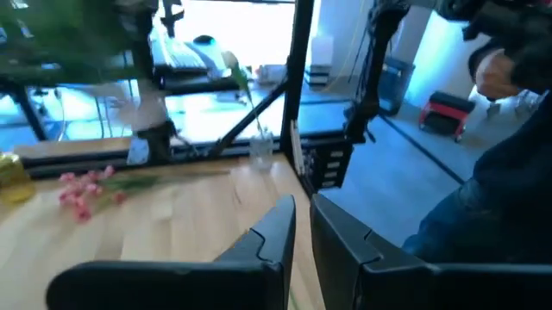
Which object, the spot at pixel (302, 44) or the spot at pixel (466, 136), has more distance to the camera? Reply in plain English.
Seen from the camera, of the spot at pixel (302, 44) and the spot at pixel (466, 136) the further one is the spot at pixel (466, 136).
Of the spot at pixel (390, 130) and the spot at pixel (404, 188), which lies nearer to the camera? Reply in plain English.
Of the spot at pixel (404, 188) and the spot at pixel (390, 130), the one nearer the lens is the spot at pixel (404, 188).
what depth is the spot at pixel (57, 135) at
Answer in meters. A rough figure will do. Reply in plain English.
Measured from the camera, the spot at pixel (57, 135) is 2.2 m away.
